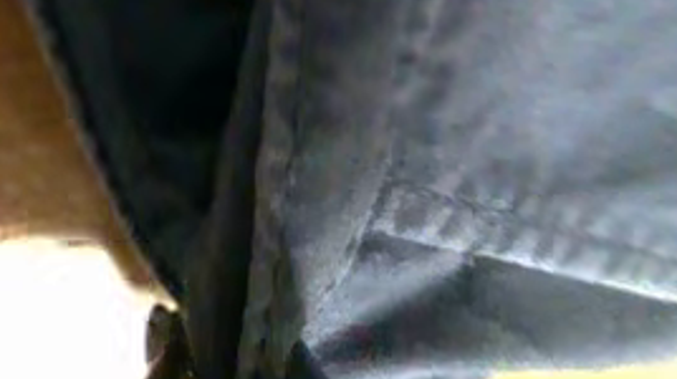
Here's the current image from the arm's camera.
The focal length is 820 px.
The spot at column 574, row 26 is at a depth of 11.8 cm.
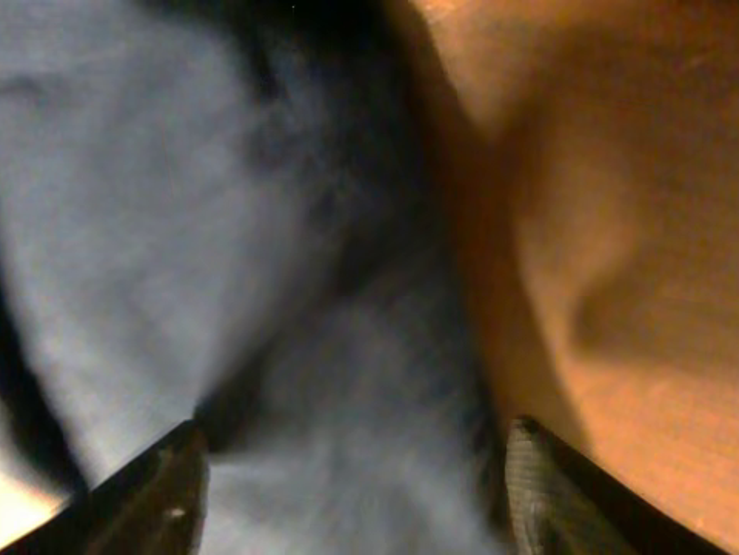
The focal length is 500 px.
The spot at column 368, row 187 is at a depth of 10.7 cm.
